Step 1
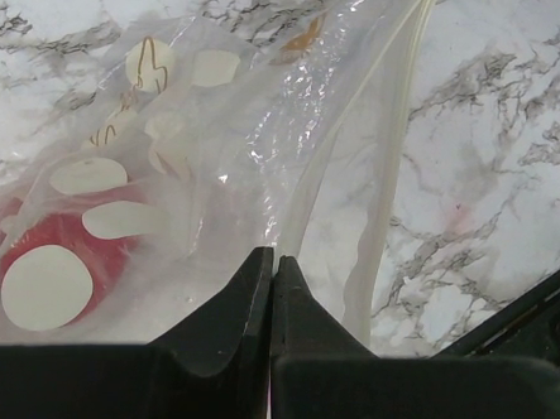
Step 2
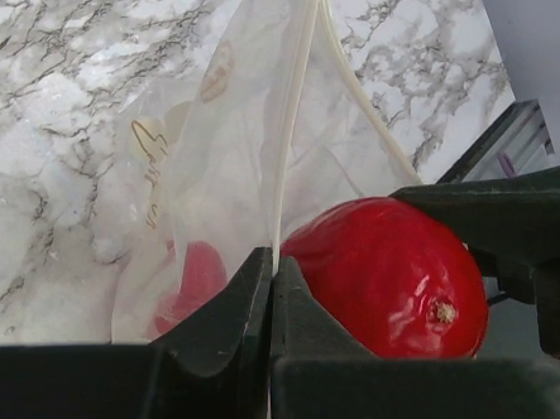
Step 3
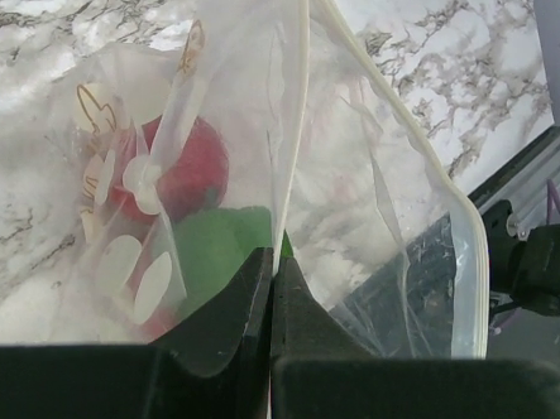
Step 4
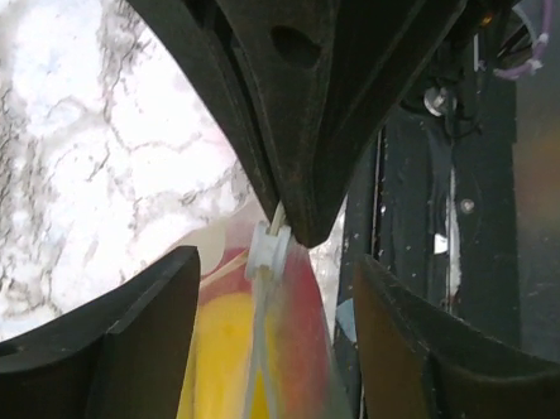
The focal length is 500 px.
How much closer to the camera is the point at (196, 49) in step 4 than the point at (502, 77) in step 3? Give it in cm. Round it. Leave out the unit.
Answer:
52
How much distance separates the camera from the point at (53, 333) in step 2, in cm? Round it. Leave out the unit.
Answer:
32
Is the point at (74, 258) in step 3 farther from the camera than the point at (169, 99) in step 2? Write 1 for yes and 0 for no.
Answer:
0
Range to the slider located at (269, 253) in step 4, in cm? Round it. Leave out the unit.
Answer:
13
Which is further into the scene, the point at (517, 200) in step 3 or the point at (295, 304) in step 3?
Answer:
point at (517, 200) in step 3
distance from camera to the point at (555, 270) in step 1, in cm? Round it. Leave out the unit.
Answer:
47
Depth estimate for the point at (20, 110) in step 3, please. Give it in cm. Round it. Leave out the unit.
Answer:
30
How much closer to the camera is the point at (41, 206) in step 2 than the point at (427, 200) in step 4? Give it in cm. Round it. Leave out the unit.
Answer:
9
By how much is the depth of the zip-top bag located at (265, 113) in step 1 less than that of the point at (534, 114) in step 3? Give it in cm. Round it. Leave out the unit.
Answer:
29
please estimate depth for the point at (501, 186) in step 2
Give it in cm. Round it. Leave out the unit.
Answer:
16
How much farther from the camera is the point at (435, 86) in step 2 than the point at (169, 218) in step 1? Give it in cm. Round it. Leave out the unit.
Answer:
25
